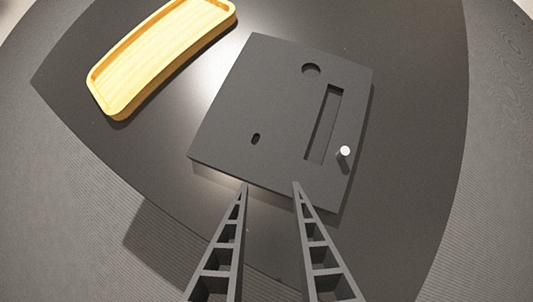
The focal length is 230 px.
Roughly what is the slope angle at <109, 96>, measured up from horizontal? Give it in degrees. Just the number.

0

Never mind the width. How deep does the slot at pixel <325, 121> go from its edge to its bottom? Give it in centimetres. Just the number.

1.1

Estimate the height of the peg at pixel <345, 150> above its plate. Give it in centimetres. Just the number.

2.3

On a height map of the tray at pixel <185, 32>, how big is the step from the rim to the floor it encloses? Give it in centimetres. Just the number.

1.4

